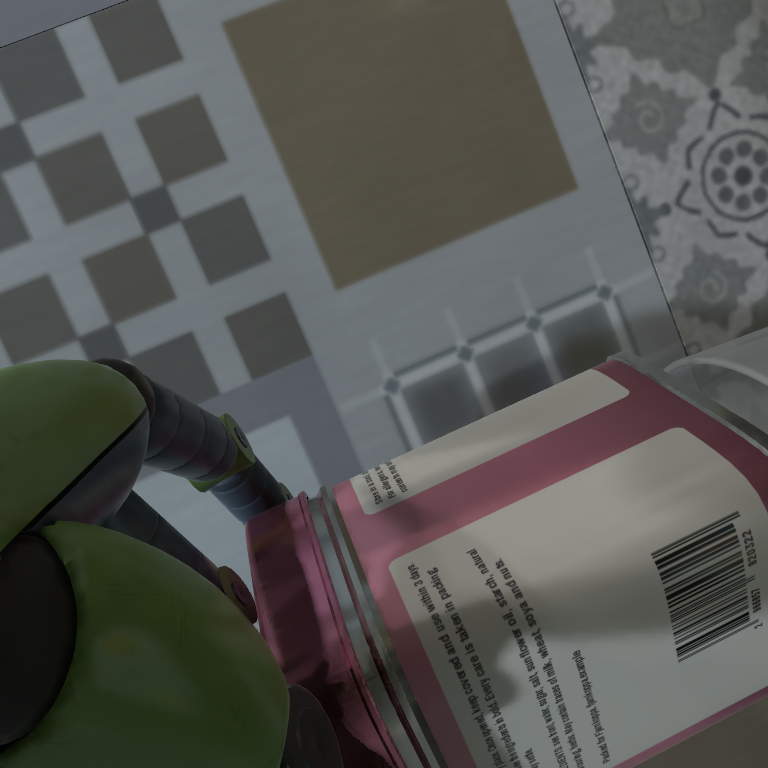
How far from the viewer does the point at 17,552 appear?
7.4 cm

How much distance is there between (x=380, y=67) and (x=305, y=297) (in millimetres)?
96

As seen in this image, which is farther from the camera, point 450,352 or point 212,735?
point 450,352

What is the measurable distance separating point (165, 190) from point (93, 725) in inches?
8.92

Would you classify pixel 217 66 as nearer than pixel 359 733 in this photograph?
No

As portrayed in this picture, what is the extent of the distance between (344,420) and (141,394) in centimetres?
15.5

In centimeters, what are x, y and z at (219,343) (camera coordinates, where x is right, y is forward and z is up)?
(-6.5, 26.9, 1.6)

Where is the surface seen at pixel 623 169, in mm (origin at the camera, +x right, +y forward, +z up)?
(100, 284, 89)

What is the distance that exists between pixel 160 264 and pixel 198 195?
31 mm

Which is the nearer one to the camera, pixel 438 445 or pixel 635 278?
pixel 438 445

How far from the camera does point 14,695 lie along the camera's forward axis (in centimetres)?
6.8

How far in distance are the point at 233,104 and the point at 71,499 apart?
0.713 ft

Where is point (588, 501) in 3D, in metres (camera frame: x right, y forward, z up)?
(0.044, 0.147, -0.025)

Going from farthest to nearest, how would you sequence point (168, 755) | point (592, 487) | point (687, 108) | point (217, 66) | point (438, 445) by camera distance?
point (687, 108)
point (217, 66)
point (438, 445)
point (592, 487)
point (168, 755)

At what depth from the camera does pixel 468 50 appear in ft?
0.897

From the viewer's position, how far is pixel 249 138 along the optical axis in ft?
0.871

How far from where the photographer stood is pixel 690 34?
0.930 feet

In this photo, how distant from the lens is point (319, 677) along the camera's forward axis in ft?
0.428

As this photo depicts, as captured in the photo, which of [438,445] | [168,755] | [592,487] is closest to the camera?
[168,755]

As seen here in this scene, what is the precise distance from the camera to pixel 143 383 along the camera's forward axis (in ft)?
0.423

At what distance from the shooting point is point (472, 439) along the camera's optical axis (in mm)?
179

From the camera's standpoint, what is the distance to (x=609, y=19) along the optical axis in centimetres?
27.9

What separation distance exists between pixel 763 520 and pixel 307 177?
0.201 metres
